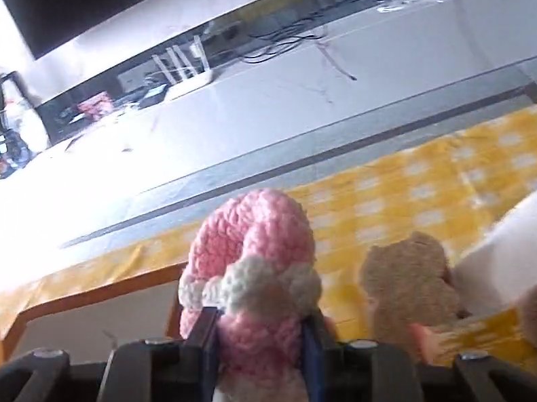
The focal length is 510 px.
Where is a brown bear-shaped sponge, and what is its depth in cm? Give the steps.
Location: (407, 288)
Edges: (369, 310), (450, 285)
Apparent size = √((450 - 369)² + (310 - 285)²) = 85 px
Real size ≈ 6.5 cm
Depth = focal length × real size / apparent size = 510 × 6.5 / 85 = 39.0 cm
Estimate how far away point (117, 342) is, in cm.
46.6
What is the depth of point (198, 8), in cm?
186.1
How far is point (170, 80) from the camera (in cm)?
197.7
